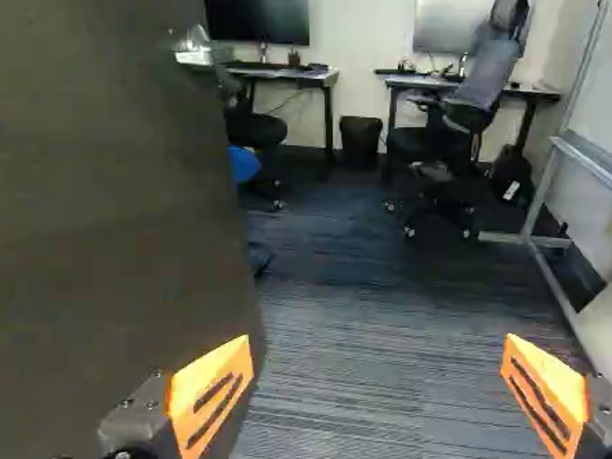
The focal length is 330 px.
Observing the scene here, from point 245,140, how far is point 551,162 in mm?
1681

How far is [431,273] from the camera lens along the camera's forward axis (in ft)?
5.41

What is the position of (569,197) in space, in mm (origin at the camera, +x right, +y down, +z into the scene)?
(1627, -218, 1809)

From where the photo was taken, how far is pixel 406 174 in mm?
2874

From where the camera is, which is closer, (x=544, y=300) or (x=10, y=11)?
(x=10, y=11)

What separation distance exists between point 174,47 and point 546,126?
2.60 metres

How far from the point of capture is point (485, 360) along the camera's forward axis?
1142 millimetres

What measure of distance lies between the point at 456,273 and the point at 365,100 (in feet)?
6.43

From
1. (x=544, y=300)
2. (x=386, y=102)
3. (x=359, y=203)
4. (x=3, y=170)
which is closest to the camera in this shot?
(x=3, y=170)

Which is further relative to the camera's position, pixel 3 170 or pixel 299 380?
pixel 299 380

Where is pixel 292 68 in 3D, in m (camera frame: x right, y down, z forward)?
(-0.085, -1.267, 2.863)

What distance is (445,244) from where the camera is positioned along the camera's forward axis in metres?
1.88

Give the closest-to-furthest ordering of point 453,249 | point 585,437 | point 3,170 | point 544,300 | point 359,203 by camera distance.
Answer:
point 585,437 → point 3,170 → point 544,300 → point 453,249 → point 359,203

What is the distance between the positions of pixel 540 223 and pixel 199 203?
7.149 feet

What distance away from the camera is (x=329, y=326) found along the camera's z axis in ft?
4.54

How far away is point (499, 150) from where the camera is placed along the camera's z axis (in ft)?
9.20

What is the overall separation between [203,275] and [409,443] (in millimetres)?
788

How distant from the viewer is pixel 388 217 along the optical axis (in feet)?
7.21

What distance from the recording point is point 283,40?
283.8 cm

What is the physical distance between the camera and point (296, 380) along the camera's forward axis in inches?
45.96

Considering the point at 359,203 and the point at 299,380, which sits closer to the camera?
the point at 299,380

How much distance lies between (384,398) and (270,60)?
2.90 meters

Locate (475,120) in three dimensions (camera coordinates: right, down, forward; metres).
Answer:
(0.884, -0.571, 1.661)
